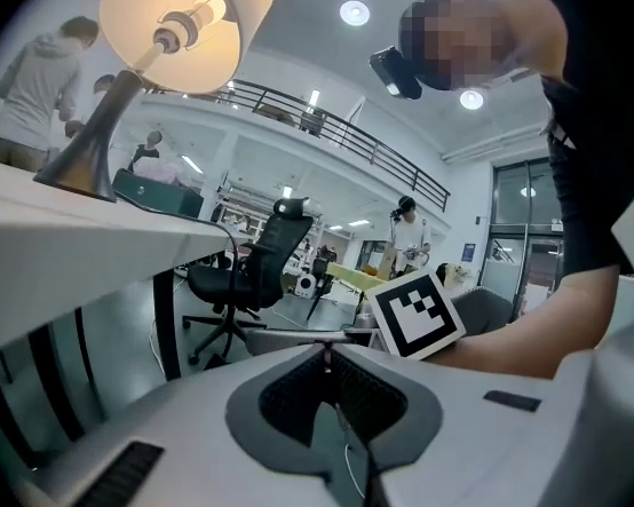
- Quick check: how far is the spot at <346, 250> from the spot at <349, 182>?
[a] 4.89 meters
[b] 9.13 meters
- [a] 4.89 meters
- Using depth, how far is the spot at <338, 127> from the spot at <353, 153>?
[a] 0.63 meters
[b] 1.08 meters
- [a] 0.63 meters
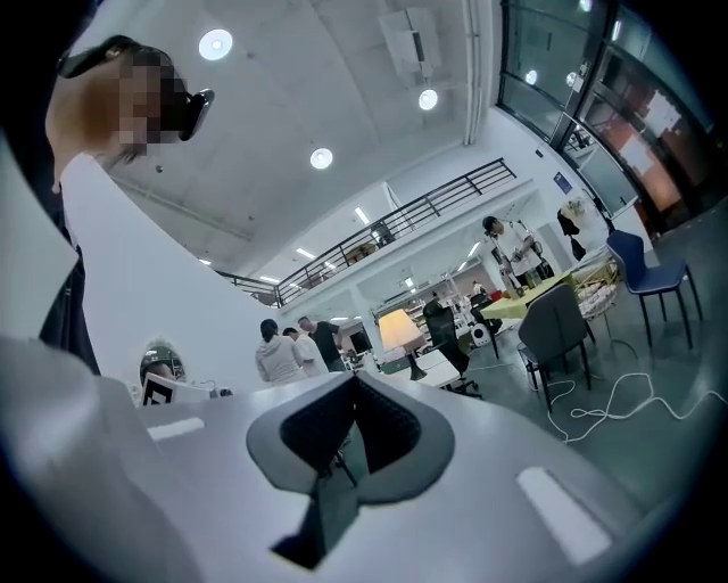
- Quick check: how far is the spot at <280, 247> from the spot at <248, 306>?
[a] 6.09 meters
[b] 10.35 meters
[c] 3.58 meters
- [c] 3.58 meters
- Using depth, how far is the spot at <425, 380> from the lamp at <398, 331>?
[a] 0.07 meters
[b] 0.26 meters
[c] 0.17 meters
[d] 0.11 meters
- [b] 0.26 meters
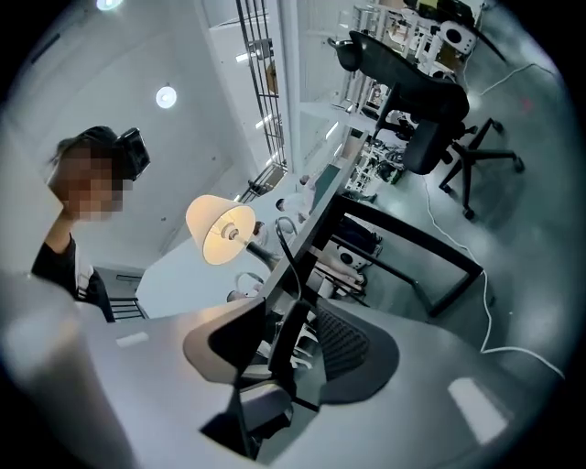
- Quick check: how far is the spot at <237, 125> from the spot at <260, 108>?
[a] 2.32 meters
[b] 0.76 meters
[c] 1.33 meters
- [c] 1.33 meters
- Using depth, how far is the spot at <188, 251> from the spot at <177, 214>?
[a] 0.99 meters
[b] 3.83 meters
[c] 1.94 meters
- [b] 3.83 meters
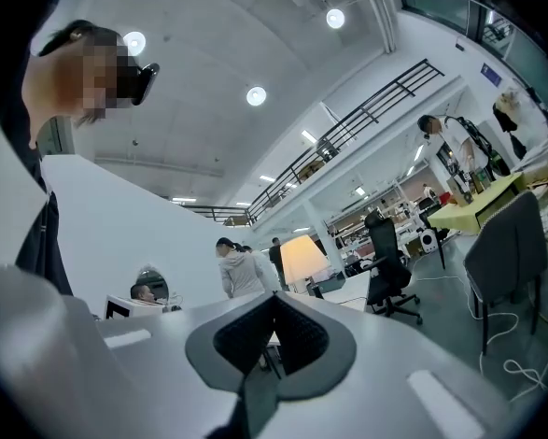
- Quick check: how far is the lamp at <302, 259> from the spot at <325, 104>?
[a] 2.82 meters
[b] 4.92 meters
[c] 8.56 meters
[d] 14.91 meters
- [b] 4.92 meters
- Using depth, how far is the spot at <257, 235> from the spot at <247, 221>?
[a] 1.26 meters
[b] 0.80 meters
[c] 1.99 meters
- [b] 0.80 meters
